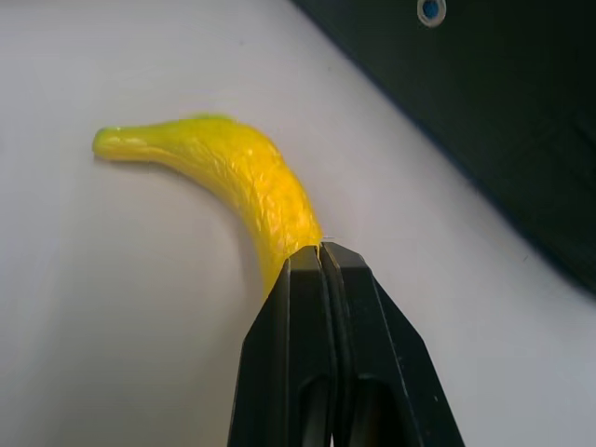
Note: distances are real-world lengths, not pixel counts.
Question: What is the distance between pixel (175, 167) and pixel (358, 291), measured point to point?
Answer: 9 cm

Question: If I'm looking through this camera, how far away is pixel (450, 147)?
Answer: 17 cm

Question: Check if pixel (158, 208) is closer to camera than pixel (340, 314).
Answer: no

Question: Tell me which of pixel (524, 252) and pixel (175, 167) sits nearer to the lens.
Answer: pixel (175, 167)

